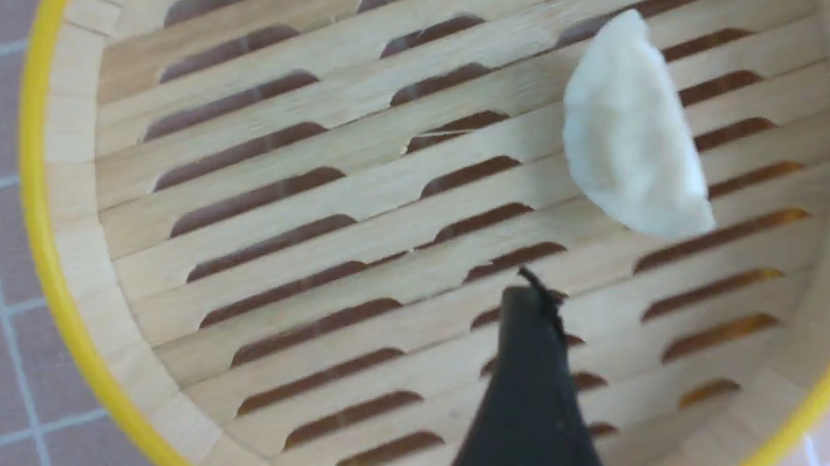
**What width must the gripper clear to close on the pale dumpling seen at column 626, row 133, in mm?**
Close to 33 mm.

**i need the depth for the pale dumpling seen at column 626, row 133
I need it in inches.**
8.5 in.

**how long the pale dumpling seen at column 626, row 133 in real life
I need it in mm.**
55 mm or so.

